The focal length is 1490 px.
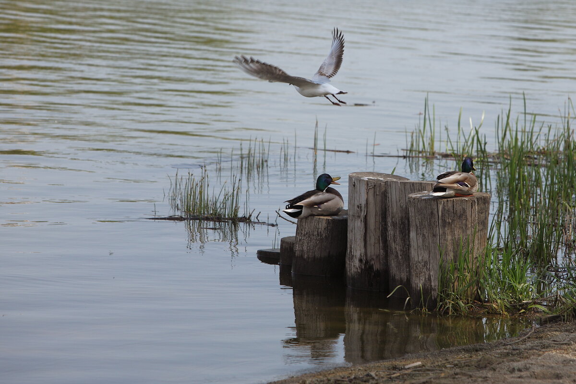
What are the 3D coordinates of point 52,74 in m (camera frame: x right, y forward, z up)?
(-6.72, 42.37, 3.34)

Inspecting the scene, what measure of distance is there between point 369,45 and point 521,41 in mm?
10450

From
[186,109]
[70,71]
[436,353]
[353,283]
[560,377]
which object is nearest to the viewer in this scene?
[560,377]

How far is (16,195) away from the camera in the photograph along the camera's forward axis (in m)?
20.2

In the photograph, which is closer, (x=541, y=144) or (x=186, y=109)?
(x=541, y=144)

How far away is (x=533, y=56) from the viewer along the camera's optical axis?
5853cm

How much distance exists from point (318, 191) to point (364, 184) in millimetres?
1020

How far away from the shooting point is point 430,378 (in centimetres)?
931

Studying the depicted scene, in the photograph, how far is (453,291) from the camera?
12.6 meters

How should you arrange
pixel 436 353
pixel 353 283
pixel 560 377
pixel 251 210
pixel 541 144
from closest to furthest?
pixel 560 377 → pixel 436 353 → pixel 353 283 → pixel 251 210 → pixel 541 144

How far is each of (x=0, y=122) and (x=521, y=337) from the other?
66.2 feet

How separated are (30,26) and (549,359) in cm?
5180

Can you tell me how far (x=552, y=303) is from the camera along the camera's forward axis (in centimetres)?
1312

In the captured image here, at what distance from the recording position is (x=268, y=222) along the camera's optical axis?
19094mm

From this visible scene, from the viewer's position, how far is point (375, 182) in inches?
531

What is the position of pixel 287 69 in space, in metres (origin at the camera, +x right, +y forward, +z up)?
(-0.02, 44.69, 3.67)

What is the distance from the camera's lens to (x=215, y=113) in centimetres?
3556

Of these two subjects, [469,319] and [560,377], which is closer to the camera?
[560,377]

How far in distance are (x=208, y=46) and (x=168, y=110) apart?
2159 cm

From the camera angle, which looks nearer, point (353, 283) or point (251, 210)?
point (353, 283)

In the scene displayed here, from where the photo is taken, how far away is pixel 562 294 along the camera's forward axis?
1382 cm

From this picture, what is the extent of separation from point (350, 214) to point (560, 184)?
147 inches

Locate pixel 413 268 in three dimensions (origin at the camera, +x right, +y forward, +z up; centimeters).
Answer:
(108, 1290, -66)
